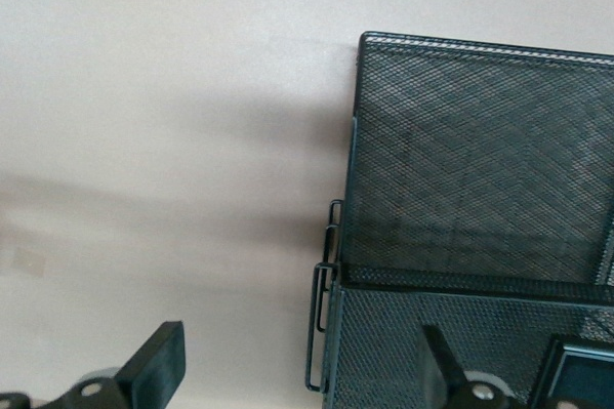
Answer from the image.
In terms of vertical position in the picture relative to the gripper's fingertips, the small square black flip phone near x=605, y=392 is further down.
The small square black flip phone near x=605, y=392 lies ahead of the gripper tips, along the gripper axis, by 6 centimetres.
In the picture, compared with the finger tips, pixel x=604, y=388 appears lower.
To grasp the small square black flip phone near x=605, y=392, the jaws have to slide right.
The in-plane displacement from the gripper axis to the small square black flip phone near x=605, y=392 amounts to 18 centimetres to the right and 7 centimetres down.
